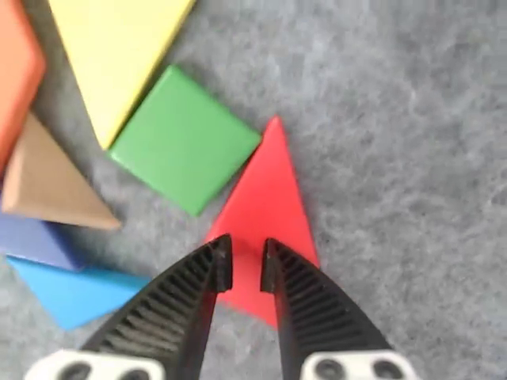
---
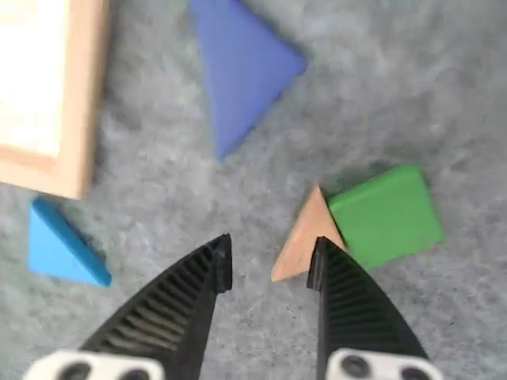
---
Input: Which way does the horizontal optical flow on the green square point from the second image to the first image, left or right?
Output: left
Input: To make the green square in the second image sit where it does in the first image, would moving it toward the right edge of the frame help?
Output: no
